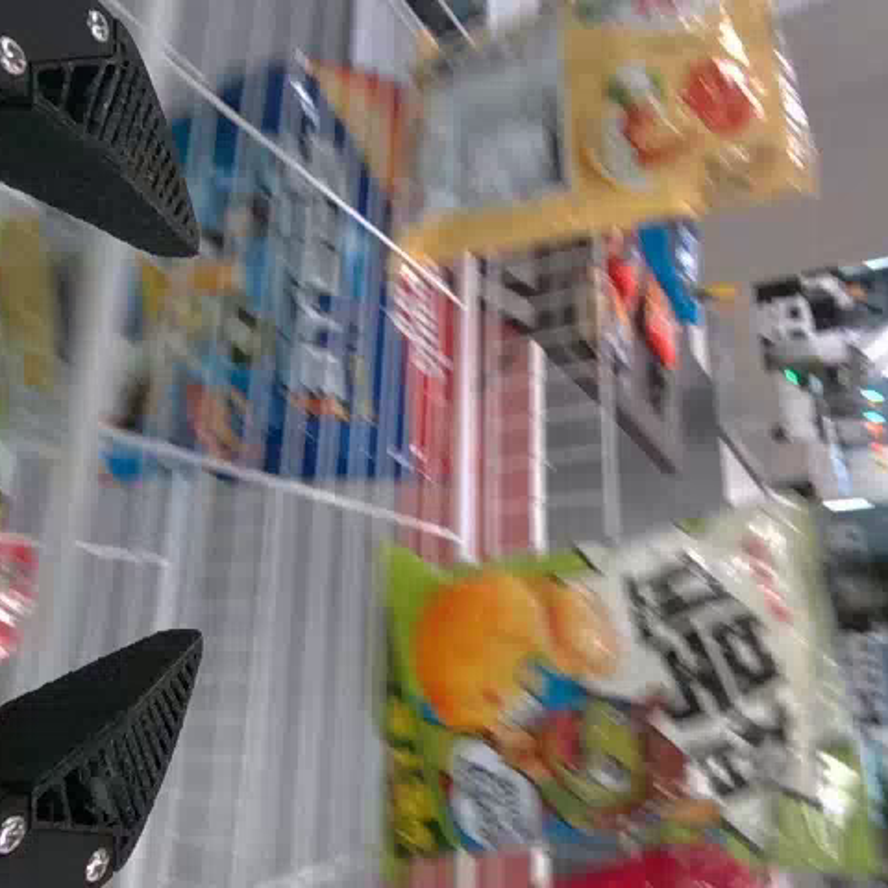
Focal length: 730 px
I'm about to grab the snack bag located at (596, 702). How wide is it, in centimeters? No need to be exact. Around 13 centimeters
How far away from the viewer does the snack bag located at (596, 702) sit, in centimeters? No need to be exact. Around 33 centimeters
